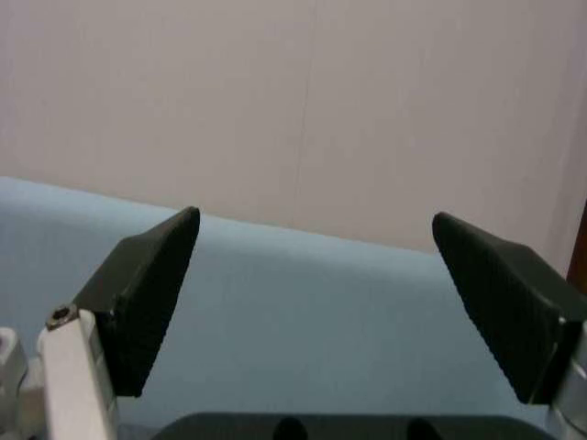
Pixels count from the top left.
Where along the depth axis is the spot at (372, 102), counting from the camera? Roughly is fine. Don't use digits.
Thirty inches.

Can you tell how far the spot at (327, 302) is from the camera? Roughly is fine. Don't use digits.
Twenty-seven inches.

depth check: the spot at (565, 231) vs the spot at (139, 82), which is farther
The spot at (565, 231).

